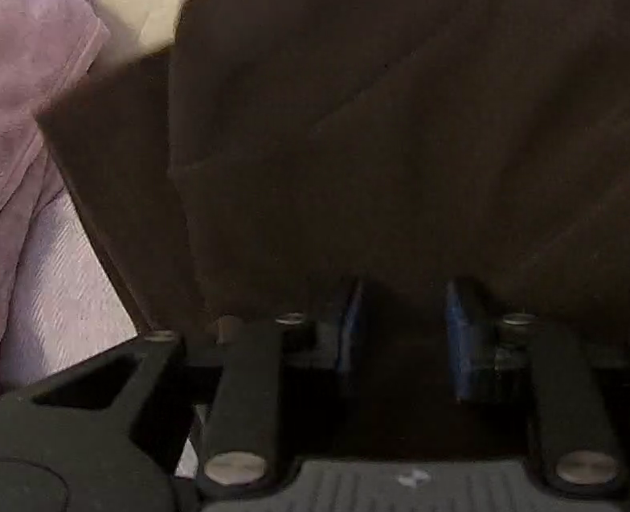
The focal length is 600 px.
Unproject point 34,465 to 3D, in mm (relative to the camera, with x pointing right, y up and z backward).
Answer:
(-35, -26, -65)

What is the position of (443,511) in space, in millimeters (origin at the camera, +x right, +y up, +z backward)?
(13, -28, -60)

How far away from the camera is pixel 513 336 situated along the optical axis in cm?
10.3

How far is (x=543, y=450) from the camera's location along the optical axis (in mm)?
66

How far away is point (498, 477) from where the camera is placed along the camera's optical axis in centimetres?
6.3

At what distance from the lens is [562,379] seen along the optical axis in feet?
0.267

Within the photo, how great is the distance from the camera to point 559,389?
7.8 cm

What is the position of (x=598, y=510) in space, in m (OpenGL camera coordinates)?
(0.028, -0.028, -0.055)

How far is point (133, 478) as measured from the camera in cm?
6.5

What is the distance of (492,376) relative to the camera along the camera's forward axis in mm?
98

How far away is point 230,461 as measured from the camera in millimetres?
70

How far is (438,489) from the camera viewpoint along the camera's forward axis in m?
0.063
